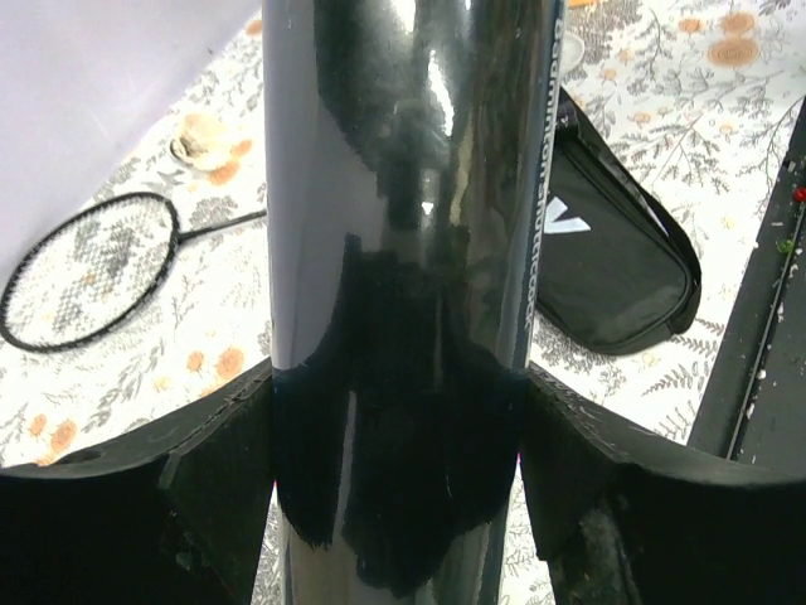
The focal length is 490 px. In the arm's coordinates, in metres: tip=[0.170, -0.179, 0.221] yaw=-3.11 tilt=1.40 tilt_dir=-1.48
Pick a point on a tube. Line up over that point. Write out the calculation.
Tube: pixel (403, 189)
Where the gripper would land: (398, 370)
Offset right in the picture ≈ 0.021 m
Offset up in the picture ≈ 0.007 m
Picture right, in the arm's axes = (cos(yaw), sin(yaw)) = (cos(-3.11), sin(-3.11)) = (-1.000, -0.032)
Picture up, in the arm's axes = (-sin(yaw), cos(yaw)) = (0.032, -1.000)
Move = offset right × picture right + offset up × picture up = 0.021 × (-1.000, -0.032) + 0.007 × (0.032, -1.000) = (-0.021, -0.008) m
Target = tip + move = (0.170, -0.179) + (-0.021, -0.008) = (0.149, -0.187) m
Length of the move = √((-0.021)² + (-0.008)²) = 0.022 m
Lined up before the move (within 0.02 m)? 0.022 ≥ 0.02, so no
